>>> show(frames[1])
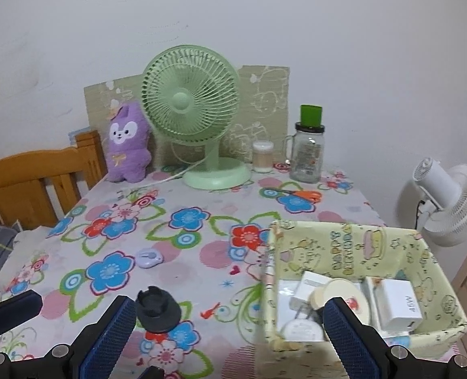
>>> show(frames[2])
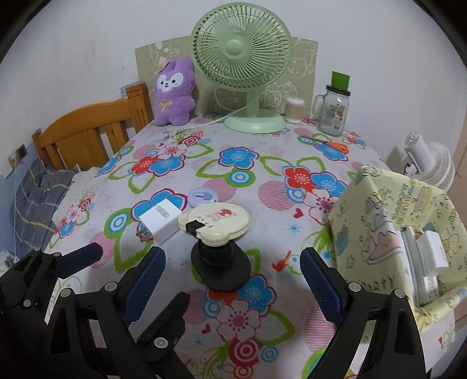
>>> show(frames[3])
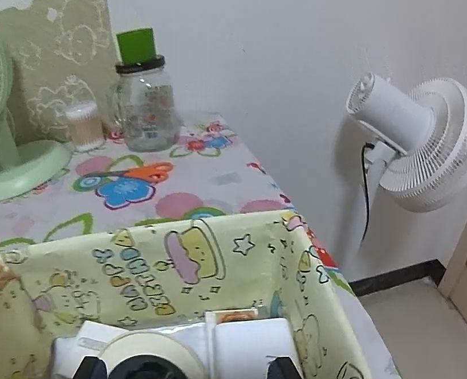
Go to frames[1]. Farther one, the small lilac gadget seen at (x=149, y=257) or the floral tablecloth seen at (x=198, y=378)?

Looks like the small lilac gadget.

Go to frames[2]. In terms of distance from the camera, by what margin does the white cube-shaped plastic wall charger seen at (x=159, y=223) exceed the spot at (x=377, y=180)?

Depth difference is 5.2 cm.

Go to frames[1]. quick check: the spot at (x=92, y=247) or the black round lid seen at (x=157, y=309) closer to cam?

The black round lid seen at (x=157, y=309), by the look of it.

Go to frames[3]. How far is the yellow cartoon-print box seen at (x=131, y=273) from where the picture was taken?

It's 20.6 cm away.

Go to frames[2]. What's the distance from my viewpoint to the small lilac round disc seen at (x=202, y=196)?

The small lilac round disc seen at (x=202, y=196) sits about 24.6 cm away.

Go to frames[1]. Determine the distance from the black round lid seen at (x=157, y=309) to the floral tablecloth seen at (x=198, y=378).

I get 9.7 cm.

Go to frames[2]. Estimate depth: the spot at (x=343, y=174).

Around 29.8 cm.

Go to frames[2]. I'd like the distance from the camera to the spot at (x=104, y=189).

I'd estimate 28.2 cm.

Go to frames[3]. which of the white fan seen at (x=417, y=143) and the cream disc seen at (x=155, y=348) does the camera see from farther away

The more distant is the white fan.

